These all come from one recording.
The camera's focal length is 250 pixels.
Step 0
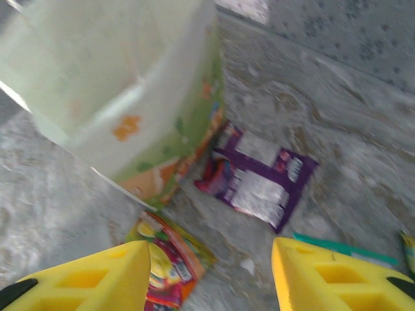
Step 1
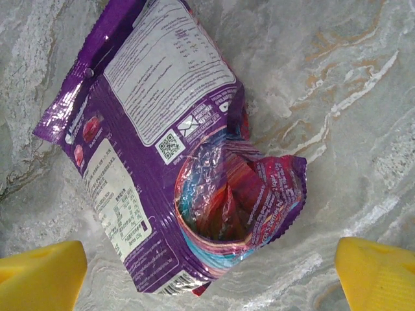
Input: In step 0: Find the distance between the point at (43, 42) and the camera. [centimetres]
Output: 23.9 cm
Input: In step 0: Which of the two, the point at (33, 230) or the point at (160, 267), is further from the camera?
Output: The point at (33, 230)
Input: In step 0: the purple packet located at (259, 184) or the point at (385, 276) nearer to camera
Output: The point at (385, 276)
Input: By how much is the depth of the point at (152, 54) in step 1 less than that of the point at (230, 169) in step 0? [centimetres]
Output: 26.6 cm
